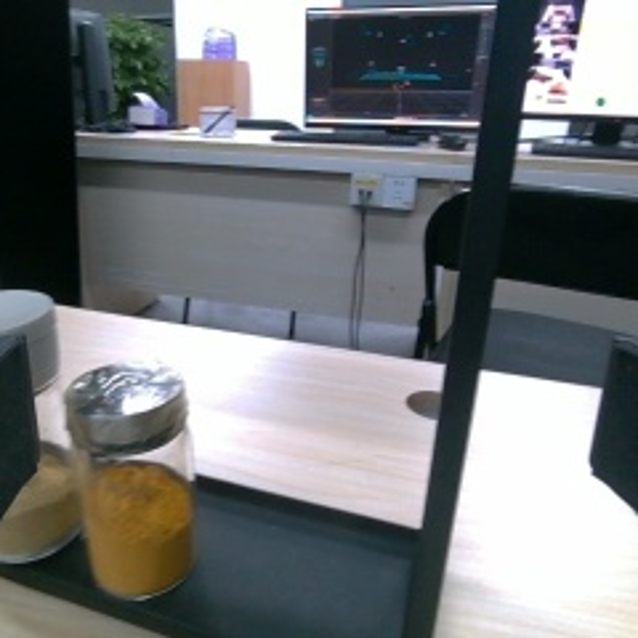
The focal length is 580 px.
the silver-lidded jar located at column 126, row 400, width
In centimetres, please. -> ~5.6 cm
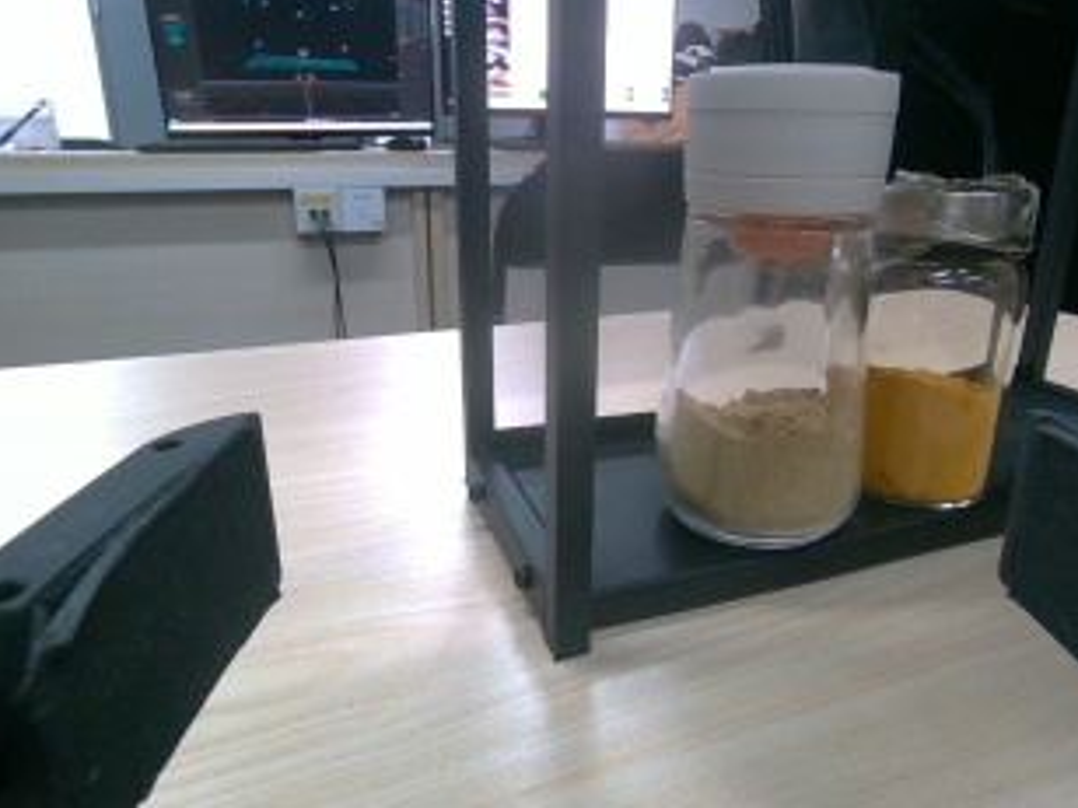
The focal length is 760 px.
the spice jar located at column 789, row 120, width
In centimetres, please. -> ~6.0 cm
